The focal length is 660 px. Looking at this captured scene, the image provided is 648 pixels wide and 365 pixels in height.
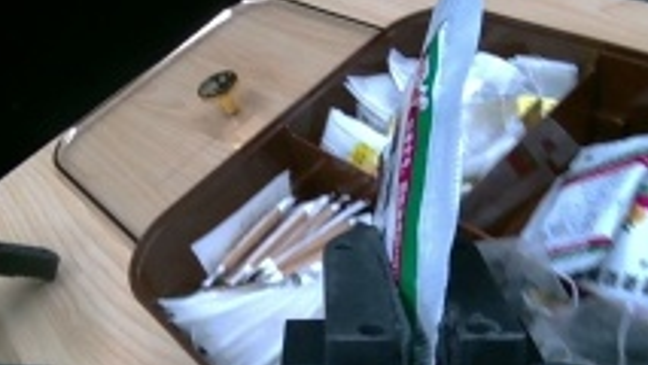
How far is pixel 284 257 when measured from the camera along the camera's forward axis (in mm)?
342

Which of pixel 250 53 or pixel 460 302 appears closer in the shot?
pixel 460 302

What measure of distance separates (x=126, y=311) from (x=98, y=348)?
0.027 metres

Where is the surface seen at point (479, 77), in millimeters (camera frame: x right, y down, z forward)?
(88, -59, 380)

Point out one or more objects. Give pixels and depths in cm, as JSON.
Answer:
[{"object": "sachet", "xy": [433, 117], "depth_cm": 8.7}, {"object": "tray", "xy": [168, 269], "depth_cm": 35.2}]

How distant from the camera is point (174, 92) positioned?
1.858ft

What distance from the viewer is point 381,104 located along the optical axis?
1.283 ft

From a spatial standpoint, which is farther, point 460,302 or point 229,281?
point 229,281

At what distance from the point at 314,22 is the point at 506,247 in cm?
34.6

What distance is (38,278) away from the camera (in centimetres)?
45.0

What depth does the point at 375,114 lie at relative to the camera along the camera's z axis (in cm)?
39.1

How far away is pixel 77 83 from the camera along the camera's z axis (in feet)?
3.983

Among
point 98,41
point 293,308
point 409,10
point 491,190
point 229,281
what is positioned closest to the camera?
point 293,308

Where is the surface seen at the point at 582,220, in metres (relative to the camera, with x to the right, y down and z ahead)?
(0.116, 0.017, 0.292)

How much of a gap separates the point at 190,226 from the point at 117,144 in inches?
8.37

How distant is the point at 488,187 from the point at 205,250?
0.152 meters

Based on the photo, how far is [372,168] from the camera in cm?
36.2

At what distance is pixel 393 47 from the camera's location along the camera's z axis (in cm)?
41.7
